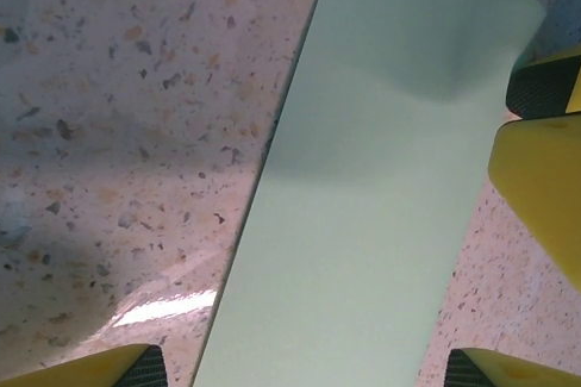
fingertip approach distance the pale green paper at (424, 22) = 7.1 cm
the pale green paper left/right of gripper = Right
